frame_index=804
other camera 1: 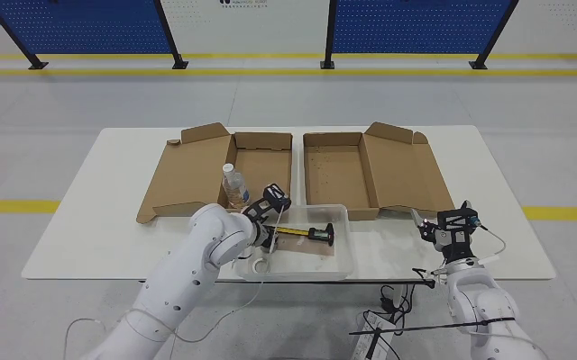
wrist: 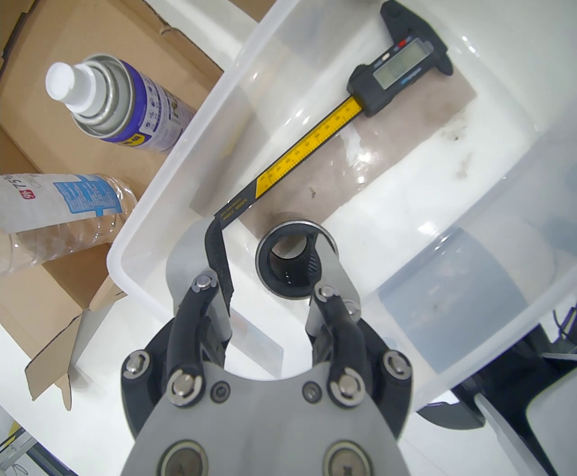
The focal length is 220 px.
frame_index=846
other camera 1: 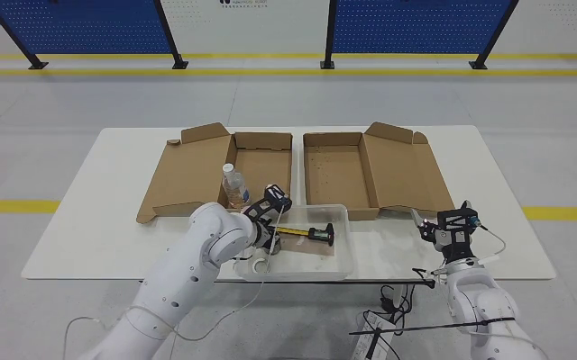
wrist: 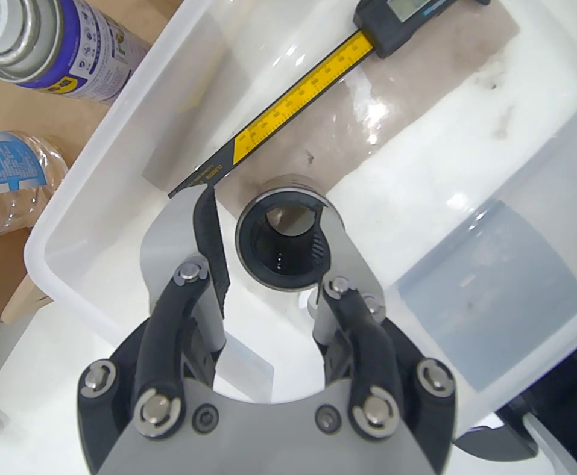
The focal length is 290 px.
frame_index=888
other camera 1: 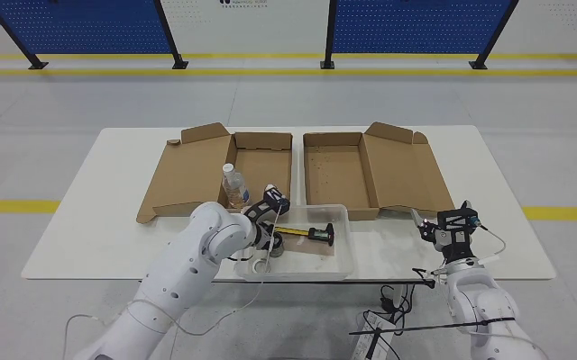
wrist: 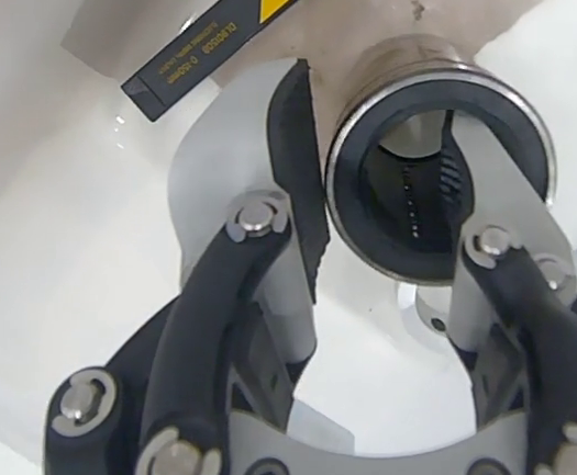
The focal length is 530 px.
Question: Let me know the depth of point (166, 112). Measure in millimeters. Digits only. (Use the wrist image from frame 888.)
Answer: 181

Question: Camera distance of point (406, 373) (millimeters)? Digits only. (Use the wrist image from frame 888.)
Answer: 224

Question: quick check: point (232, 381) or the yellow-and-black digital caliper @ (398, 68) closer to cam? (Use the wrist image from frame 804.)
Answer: point (232, 381)

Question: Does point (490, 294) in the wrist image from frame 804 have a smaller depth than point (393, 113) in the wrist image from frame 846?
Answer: Yes.

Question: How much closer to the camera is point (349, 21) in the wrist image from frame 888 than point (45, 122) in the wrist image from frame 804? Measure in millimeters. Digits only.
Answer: 51

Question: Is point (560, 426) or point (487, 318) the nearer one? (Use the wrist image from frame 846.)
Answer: point (487, 318)

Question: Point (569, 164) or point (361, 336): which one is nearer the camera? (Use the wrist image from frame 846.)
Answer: point (361, 336)

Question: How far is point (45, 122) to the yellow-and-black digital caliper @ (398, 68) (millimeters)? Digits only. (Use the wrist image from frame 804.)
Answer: 347

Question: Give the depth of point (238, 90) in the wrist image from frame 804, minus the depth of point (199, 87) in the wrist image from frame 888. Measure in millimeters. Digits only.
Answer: -80

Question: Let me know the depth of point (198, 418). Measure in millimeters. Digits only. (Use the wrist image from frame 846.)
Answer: 62

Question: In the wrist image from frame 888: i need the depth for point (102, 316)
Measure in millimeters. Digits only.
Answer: 232

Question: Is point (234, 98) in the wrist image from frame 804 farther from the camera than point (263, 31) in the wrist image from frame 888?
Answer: No.

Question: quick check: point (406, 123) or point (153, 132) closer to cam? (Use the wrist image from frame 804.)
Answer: point (153, 132)

